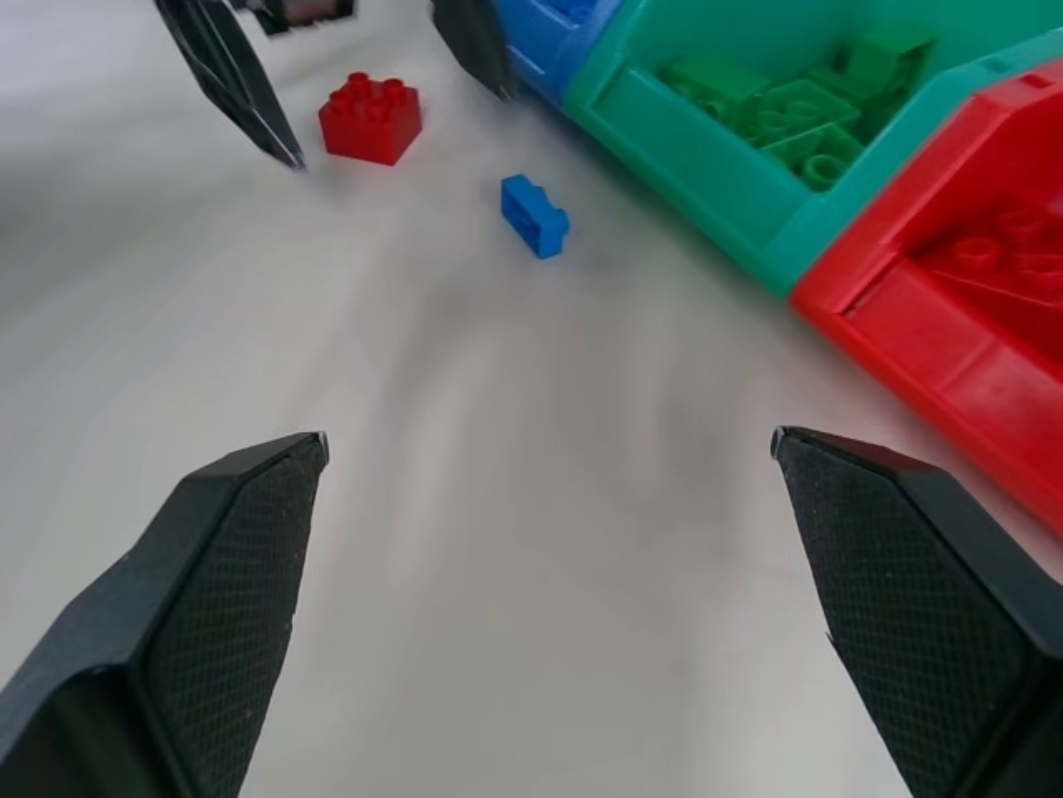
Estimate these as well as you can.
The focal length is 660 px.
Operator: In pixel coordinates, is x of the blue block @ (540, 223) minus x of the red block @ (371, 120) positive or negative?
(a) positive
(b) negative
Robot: (a) positive
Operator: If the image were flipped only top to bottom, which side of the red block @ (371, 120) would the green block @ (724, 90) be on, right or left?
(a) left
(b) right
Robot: (b) right
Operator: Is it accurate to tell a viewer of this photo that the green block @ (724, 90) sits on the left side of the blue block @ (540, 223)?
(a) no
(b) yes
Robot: (a) no
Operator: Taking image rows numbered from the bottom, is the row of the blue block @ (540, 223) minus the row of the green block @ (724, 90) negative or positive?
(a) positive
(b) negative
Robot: (b) negative
